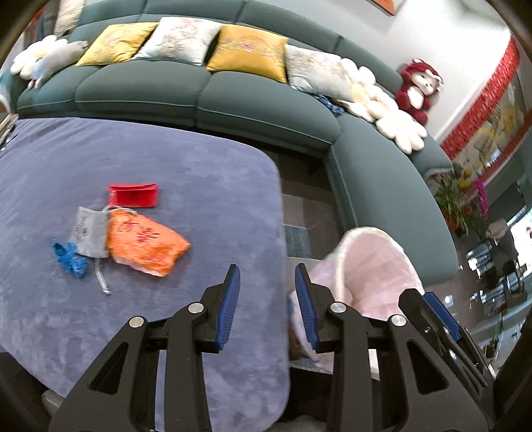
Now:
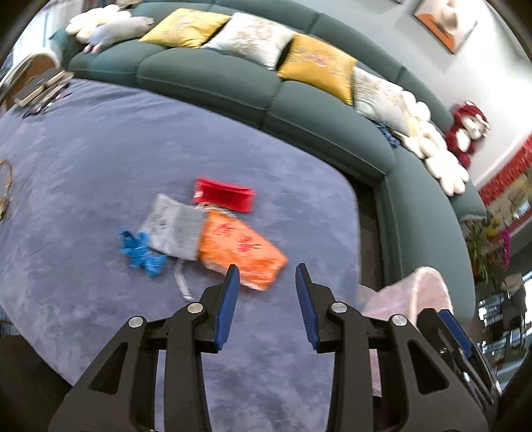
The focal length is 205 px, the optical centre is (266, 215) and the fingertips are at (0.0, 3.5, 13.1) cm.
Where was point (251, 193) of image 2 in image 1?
[154, 188]
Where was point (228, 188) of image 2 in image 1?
[133, 188]
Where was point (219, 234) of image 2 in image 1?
[122, 230]
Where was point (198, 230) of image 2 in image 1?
[104, 230]
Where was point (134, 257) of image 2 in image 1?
[64, 263]
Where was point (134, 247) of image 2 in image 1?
[63, 255]
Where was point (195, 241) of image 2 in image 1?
[103, 240]
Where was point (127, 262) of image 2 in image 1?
[63, 270]
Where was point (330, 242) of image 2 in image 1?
[243, 219]
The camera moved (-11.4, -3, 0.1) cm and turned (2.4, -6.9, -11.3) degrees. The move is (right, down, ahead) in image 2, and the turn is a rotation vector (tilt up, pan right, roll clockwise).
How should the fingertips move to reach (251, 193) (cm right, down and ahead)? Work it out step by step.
In image 1: (154, 188)
Lens distortion: too large to triangulate
Depth ~ 33.0 cm
Right of the camera = (x - centre x) * depth / focal length = (251 - 266) * 33.0 / 205 = -2.4 cm
Down from the camera = (y - centre y) * depth / focal length = (193 - 215) * 33.0 / 205 = -3.5 cm
From the fingertips = (right, down, depth) - fingertips = (-2.4, -3.5, 33.0) - (0.0, 3.5, 13.1) = (-2.4, -7.0, 19.9) cm
If I closed now, would that point be between the fingertips? no
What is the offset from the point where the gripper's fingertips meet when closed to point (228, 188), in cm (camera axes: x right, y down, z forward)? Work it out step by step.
In image 1: (133, 188)
Lens distortion: too large to triangulate
Depth ~ 29.9 cm
Right of the camera ~ -5.7 cm
Down from the camera ~ -4.1 cm
From the fingertips = (right, down, depth) - fingertips = (-5.7, -4.1, 29.9) - (0.0, 3.5, 13.1) = (-5.7, -7.6, 16.8) cm
If I closed now, would that point be between the fingertips? no
